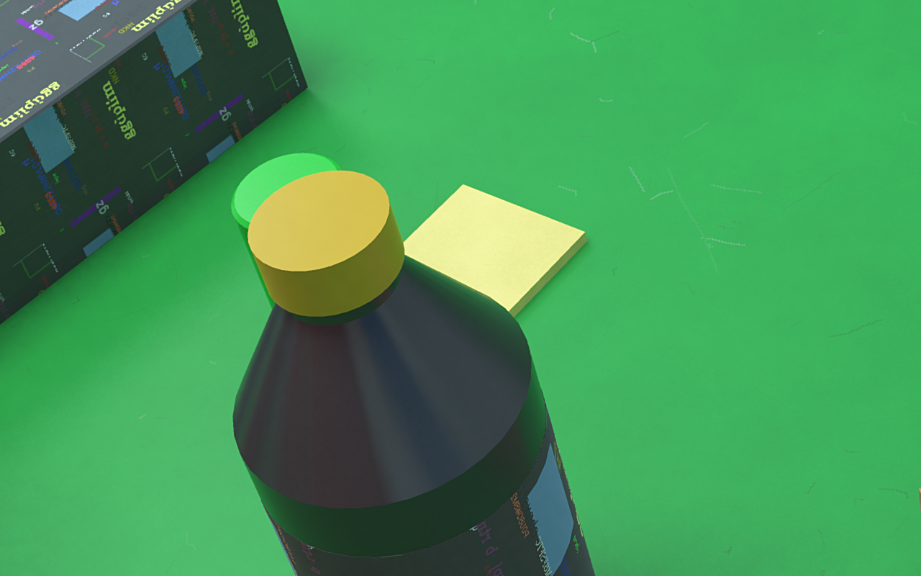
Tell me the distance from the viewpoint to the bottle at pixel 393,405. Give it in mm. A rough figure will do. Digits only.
402
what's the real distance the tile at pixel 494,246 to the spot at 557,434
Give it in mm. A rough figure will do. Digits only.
83
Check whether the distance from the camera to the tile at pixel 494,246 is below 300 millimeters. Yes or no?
No
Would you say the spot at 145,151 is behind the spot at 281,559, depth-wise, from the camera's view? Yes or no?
Yes
